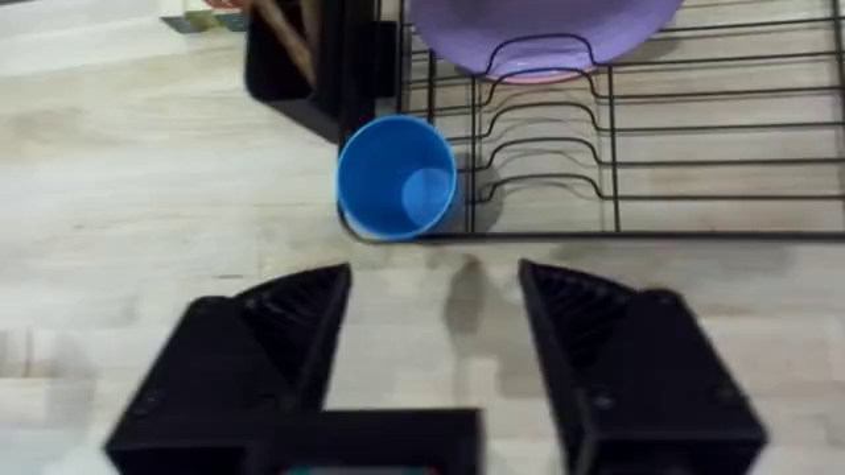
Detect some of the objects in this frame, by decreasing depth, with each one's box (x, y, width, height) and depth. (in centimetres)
1. blue plastic cup: [337, 116, 121, 124], 38.0 cm
2. black wire dish rack: [370, 0, 475, 241], 37.8 cm
3. purple bowl: [409, 0, 274, 82], 36.8 cm
4. black utensil holder: [246, 0, 151, 142], 35.4 cm
5. wooden utensil: [251, 0, 65, 87], 34.3 cm

